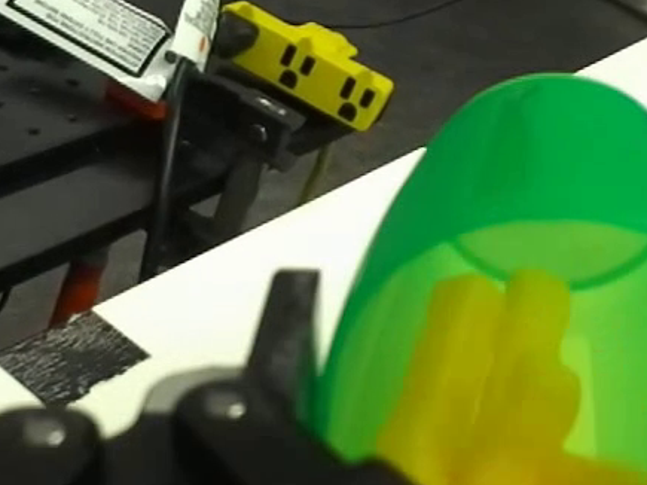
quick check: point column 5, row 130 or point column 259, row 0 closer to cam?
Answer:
point column 5, row 130
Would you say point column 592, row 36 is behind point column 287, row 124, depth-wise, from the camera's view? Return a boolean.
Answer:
true
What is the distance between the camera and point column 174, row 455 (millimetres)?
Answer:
~120mm
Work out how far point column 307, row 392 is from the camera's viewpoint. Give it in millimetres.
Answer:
~137mm
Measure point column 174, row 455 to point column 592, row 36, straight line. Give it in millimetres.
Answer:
~3488mm
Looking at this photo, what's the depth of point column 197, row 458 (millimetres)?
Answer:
~117mm
